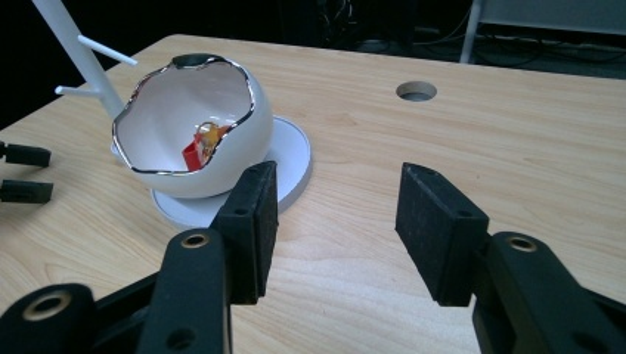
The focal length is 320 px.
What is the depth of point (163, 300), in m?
0.053
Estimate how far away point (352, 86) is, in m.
0.435
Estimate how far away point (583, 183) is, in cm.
27.5
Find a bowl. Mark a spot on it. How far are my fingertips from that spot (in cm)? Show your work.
Where the fingertips would meet: pixel (337, 195), depth ≈ 11.2 cm
Bowl: pixel (194, 121), depth ≈ 34.3 cm
Ahead = object depth - fingertip depth = 34.3 - 11.2 = 23.1 cm
Right of the fingertips ≈ -13.5 cm
Down from the fingertips ≈ -6.5 cm
Total distance = √(ahead² + right² + down²) = √(23.1² + (-13.5)² + (-6.5)²) = 27.5 cm
